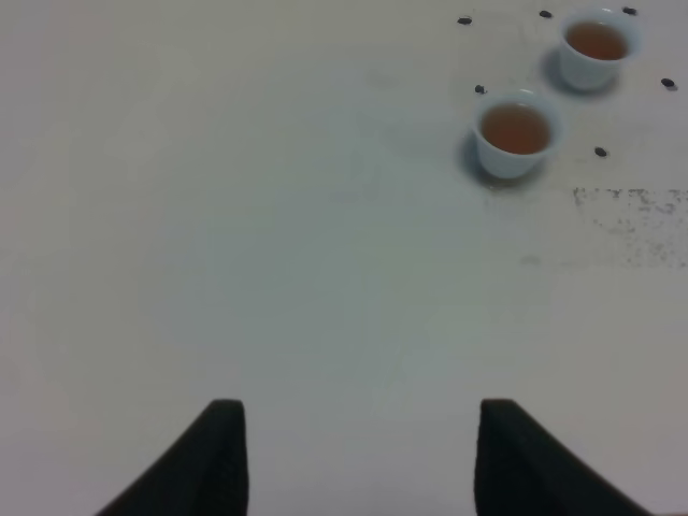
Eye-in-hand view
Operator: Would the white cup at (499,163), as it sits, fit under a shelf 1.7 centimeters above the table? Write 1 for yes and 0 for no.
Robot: 0
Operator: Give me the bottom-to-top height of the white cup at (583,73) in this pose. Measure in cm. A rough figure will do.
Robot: Its top is 4 centimeters up.
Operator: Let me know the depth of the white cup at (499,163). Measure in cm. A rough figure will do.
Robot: About 38 centimeters from the camera.
